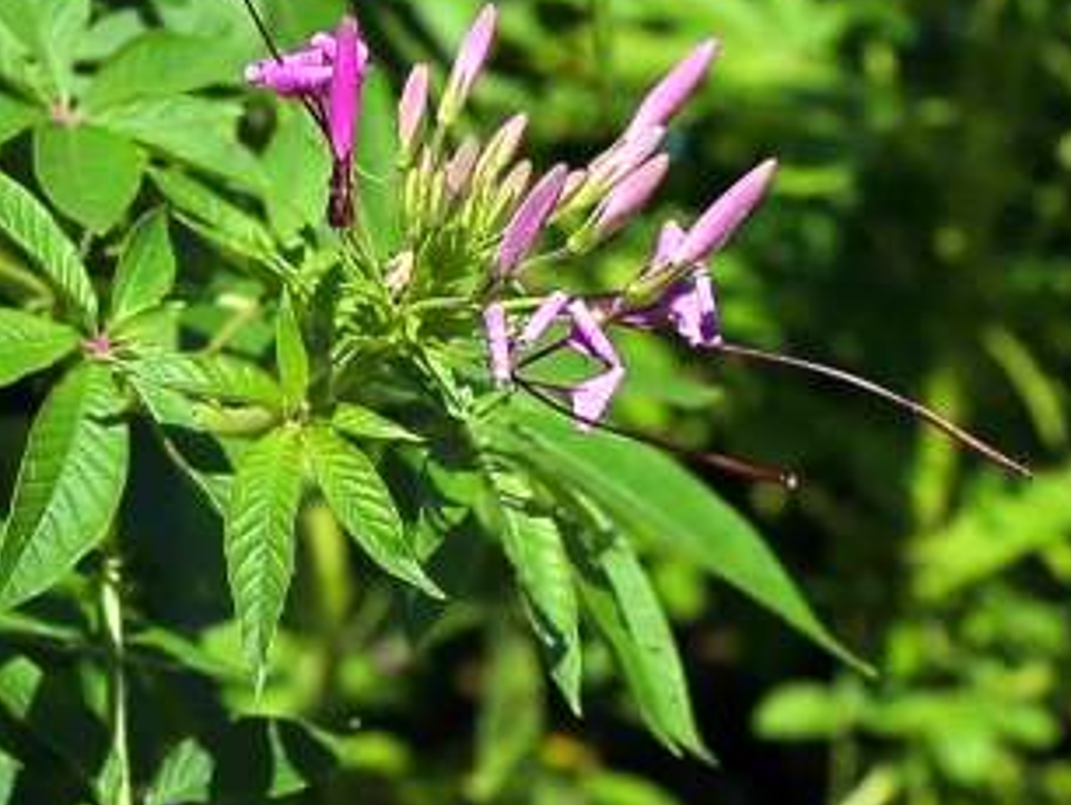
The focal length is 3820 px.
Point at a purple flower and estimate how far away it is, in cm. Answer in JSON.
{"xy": [344, 117], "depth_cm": 52.6}
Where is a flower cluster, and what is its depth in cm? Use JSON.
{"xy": [526, 208], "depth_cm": 52.0}
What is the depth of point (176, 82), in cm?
60.0
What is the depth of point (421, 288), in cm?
54.0
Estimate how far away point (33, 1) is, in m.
0.61
